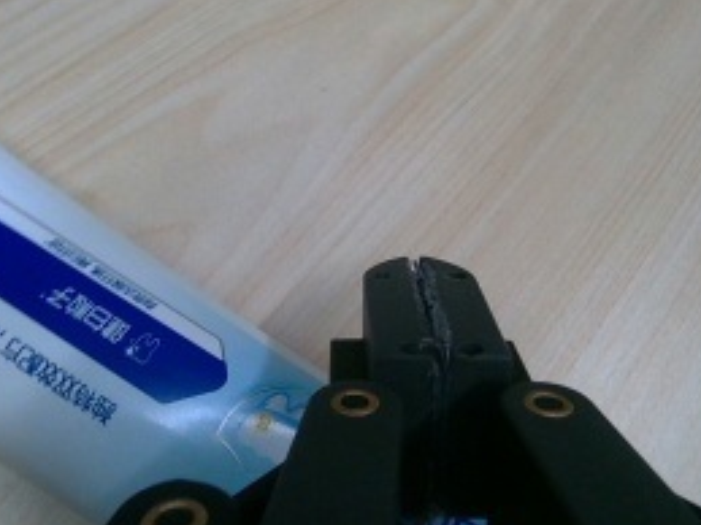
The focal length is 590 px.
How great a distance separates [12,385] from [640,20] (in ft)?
0.667

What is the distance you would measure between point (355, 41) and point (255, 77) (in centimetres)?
3.1

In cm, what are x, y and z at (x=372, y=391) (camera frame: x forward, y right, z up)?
(7.4, 0.3, -1.6)

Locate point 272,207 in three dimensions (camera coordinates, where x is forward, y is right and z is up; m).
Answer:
(0.142, -0.019, 0.013)

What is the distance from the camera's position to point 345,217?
143 mm

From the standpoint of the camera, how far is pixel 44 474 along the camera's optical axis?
0.358ft

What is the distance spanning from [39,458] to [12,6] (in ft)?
0.382

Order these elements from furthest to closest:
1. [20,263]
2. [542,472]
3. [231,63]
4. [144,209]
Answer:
[231,63], [144,209], [20,263], [542,472]

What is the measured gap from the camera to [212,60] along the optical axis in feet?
0.513

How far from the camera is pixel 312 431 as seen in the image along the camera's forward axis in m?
0.066

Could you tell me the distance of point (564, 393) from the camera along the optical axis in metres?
0.073

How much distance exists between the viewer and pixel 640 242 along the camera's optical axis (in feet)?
0.503

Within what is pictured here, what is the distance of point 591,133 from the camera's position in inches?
6.54

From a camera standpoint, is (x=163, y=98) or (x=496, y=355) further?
(x=163, y=98)

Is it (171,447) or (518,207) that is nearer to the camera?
(171,447)

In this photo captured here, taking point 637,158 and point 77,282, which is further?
point 637,158

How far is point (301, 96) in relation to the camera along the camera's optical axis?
15.6 cm

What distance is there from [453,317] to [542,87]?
11.1cm

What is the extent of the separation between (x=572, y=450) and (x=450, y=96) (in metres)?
0.121

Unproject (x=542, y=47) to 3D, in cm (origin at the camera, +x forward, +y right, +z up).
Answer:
(17.7, 5.8, 6.5)

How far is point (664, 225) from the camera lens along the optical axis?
0.514ft

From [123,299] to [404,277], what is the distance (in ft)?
0.190

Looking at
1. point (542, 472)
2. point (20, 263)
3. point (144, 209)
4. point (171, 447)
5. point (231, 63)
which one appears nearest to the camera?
point (542, 472)
